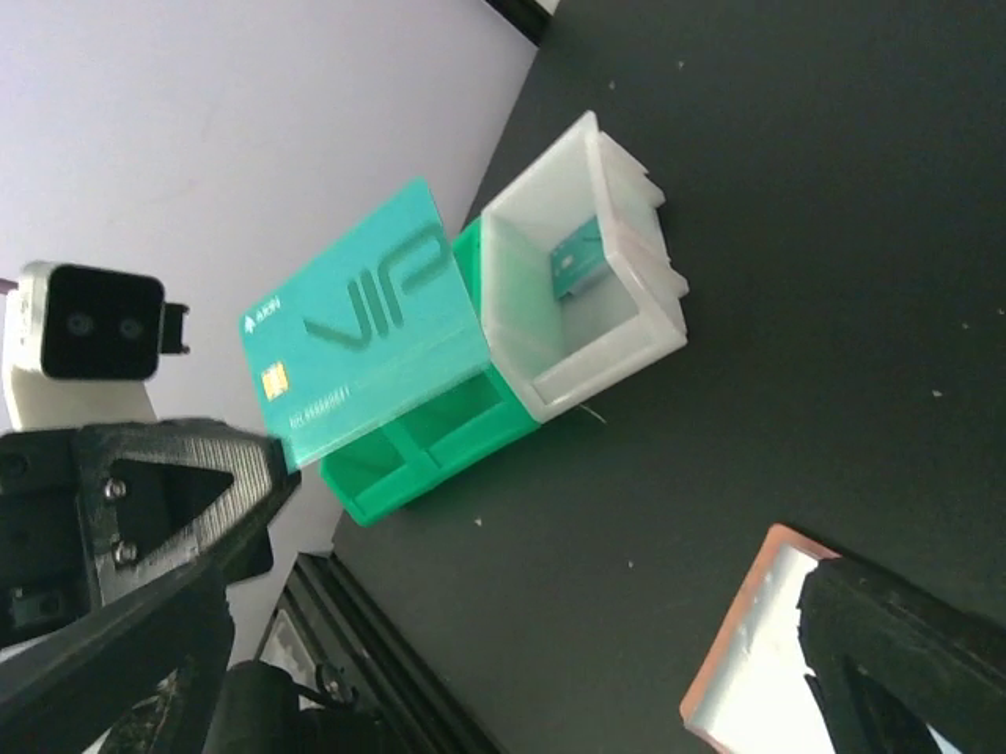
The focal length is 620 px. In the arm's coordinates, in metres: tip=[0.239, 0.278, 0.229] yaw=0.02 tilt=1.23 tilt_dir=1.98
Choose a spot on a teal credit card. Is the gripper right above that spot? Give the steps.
Teal credit card: pixel (371, 330)
Spot straight below the gripper: (982, 712)
Offset right in the image: about -0.045 m
Offset up in the image: about 0.076 m
Image right, in the arm's axes = (cos(yaw), sin(yaw)) = (cos(0.02), sin(0.02)) = (1.000, 0.020)
Image up, in the arm's axes = (-sin(yaw), cos(yaw)) = (-0.020, 1.000)
Move = offset right * image right + offset up * image up = -0.045 * (1.000, 0.020) + 0.076 * (-0.020, 1.000) = (-0.047, 0.075) m
Target = tip + move = (0.239, 0.278) + (-0.047, 0.075) = (0.192, 0.353) m
Length of the move = sqrt((-0.047)^2 + 0.075^2) = 0.089 m
Lined up (within 0.02 m)? 0.089 >= 0.02, so no
